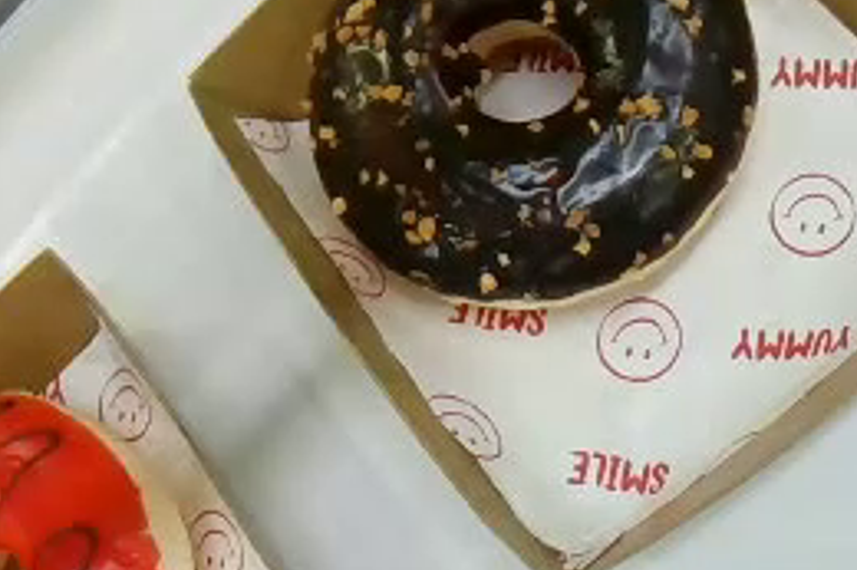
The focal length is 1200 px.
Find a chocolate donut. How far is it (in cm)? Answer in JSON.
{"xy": [469, 202], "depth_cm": 22.7}
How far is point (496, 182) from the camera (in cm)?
22.6
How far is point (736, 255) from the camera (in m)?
0.245
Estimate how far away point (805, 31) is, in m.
0.248
